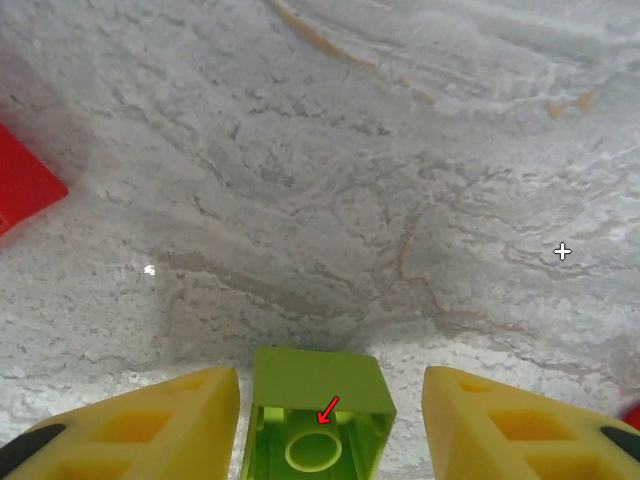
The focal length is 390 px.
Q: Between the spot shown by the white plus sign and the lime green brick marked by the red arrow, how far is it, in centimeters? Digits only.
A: 7.6
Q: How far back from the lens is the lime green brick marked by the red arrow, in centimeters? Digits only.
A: 8.7
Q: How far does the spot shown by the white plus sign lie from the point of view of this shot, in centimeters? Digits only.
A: 10.4
